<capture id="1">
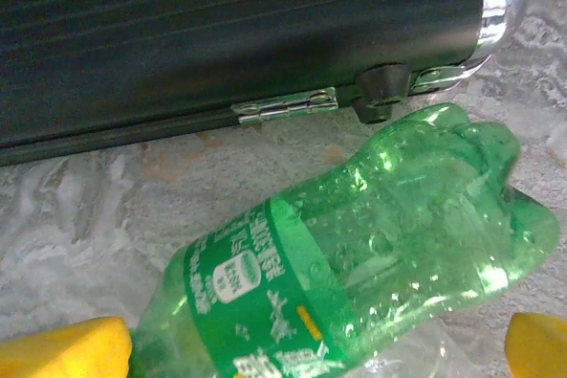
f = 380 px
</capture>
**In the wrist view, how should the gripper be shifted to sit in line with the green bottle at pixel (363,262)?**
In its own frame, the gripper should go toward the green bottle at pixel (363,262) by 1.3 cm right and 1.1 cm up.

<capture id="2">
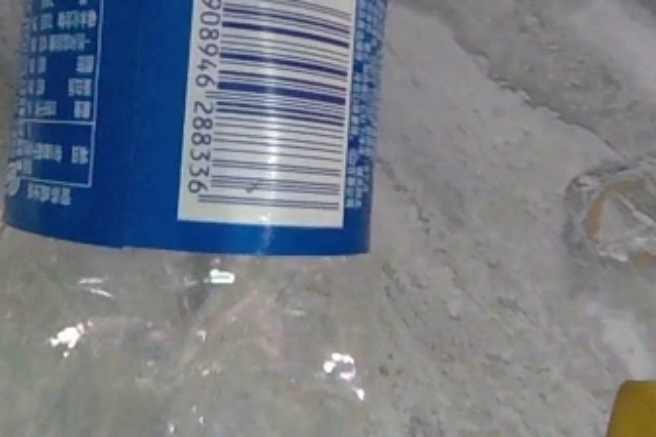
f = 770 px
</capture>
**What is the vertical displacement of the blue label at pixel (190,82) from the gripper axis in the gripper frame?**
According to the wrist camera, the blue label at pixel (190,82) sits relative to the claw's center line at 3.7 cm up.

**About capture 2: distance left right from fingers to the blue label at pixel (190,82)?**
For the fingers to line up with the blue label at pixel (190,82), the hand should shift 0.8 cm left.

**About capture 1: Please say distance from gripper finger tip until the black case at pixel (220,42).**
Measured from the fingertips, the black case at pixel (220,42) is 7.7 cm away.

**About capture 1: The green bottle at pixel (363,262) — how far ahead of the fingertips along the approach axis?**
The approach-axis offset between the TCP and the green bottle at pixel (363,262) is 1.6 cm.

